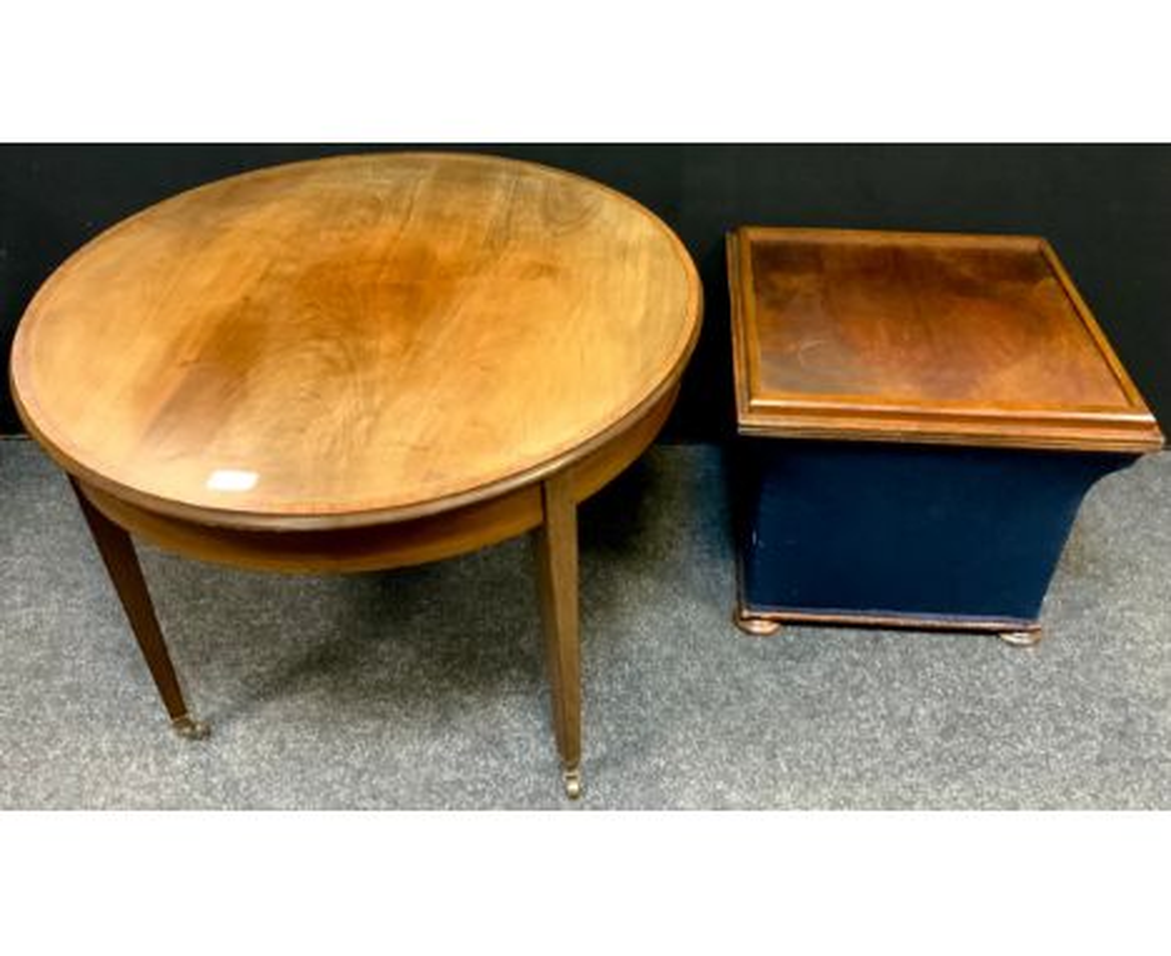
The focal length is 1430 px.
[request] How broad is the navy blue box at (914, 429)? (in m)
[reply] Something like 0.48m.
[request] What does the wooden box lid at (924, 344) measure lengthwise? (in m)
[reply] Approximately 0.50m.
[request] Compute the depth of the tapering table leg at (561, 619) in camera coordinates. (in m)
[reply] 1.53m.
[request] i need the depth for the table apron at (381, 536)
(in m)
[reply] Approximately 1.36m.
